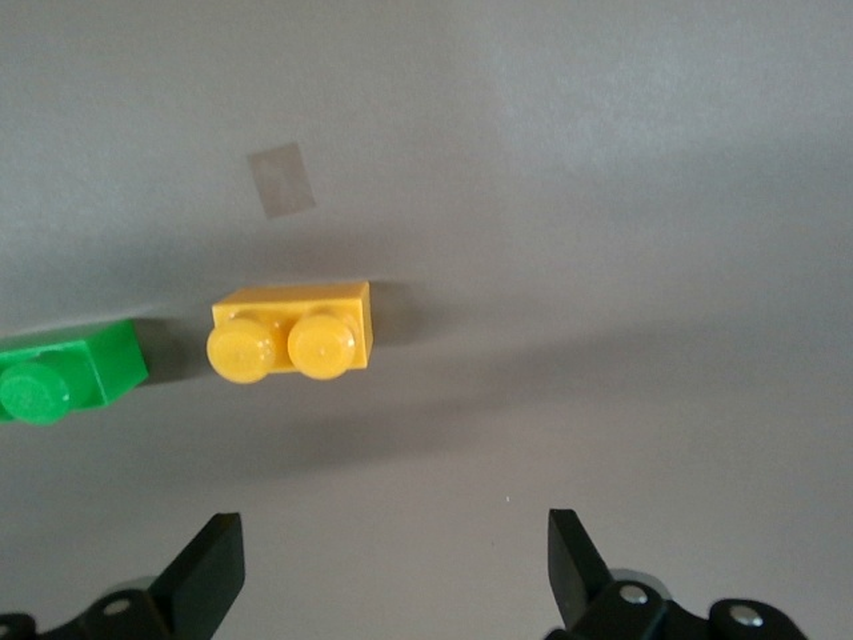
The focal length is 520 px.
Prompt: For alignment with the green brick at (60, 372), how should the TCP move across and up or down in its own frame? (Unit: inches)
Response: 5.3 left / 1.6 up

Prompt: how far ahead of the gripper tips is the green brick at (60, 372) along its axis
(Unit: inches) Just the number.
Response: 1.6

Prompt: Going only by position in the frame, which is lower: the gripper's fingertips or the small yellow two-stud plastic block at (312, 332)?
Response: the gripper's fingertips

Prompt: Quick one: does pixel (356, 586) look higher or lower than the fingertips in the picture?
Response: lower

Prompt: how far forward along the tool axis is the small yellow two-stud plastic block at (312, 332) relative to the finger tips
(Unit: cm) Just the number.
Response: 4.3

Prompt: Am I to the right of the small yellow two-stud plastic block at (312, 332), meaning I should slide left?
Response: yes

